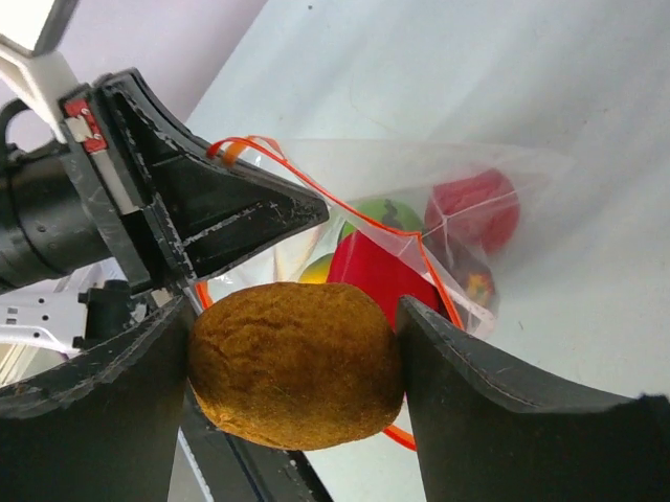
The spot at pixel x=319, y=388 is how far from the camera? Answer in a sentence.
From the lens, the spot at pixel x=319, y=388 is about 117mm away.
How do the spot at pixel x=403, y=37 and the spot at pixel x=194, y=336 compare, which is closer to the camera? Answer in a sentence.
Between the spot at pixel x=403, y=37 and the spot at pixel x=194, y=336, the one more in the foreground is the spot at pixel x=194, y=336.
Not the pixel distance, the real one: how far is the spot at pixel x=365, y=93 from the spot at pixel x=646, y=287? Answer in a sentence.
A string stretched from the spot at pixel x=365, y=93 to the spot at pixel x=646, y=287 would measure 330mm.
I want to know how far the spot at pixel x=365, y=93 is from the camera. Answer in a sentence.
From the viewpoint of this photo, the spot at pixel x=365, y=93 is 517mm away.
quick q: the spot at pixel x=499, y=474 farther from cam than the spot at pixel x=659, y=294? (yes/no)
No
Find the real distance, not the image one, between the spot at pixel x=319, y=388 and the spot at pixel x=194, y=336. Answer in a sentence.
In the real scene, the spot at pixel x=319, y=388 and the spot at pixel x=194, y=336 are separated by 39mm, point to point.
